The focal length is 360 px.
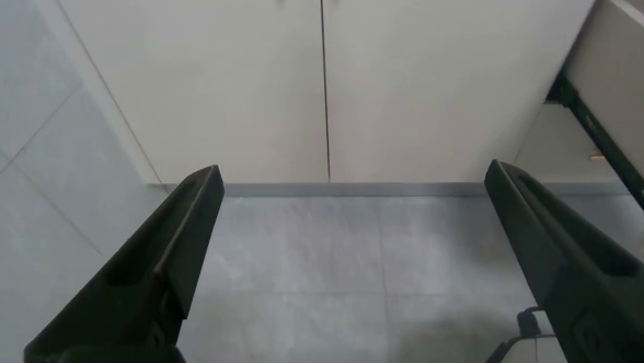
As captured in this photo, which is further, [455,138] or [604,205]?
[604,205]

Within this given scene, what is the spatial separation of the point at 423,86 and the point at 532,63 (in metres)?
0.195

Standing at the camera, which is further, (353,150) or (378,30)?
(353,150)

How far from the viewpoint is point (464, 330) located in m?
0.774

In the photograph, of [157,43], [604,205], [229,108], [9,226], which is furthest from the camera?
[604,205]

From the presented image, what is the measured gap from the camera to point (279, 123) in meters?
0.772

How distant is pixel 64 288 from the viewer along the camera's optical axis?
66.2 centimetres

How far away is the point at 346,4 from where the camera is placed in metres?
0.577

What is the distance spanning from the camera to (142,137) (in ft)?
2.700

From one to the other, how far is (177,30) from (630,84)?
28.44 inches

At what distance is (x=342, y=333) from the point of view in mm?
786

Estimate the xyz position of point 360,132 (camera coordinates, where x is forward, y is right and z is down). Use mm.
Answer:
(781, 86, -106)

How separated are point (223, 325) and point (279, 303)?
0.439ft

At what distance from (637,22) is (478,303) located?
0.600 m

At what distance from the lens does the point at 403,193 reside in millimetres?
1027

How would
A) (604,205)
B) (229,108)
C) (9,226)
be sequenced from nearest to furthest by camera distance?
(9,226)
(229,108)
(604,205)

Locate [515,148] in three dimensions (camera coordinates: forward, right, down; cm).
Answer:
(79.8, 43.8, -7.4)

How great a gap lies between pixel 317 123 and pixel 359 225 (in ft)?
1.112

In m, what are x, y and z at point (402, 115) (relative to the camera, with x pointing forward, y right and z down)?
(0.742, 0.168, -0.135)

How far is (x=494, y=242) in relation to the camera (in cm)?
90.9

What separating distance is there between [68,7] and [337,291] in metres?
0.757

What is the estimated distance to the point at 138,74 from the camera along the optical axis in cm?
69.5
